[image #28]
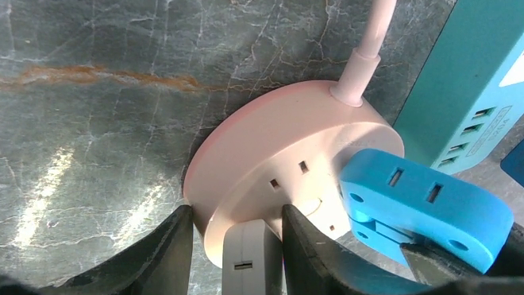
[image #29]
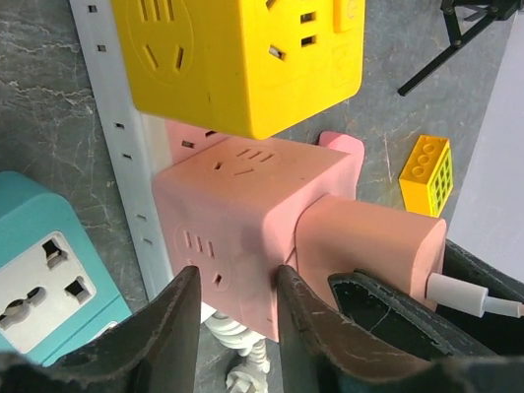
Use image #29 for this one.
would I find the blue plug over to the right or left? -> Left
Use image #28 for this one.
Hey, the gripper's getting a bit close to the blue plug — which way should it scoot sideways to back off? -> Left
